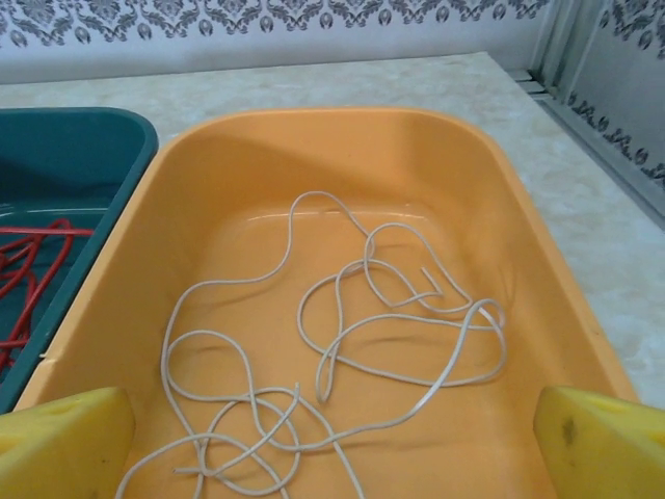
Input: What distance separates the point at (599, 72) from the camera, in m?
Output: Around 0.397 meters.
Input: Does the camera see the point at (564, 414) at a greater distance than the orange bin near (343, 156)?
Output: No.
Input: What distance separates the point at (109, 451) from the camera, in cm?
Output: Looks like 8.4 centimeters.
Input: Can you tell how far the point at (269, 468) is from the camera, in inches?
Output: It's 6.0 inches away.
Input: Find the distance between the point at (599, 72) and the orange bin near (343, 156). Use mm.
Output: I get 327 millimeters.
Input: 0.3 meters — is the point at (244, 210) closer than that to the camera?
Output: Yes.
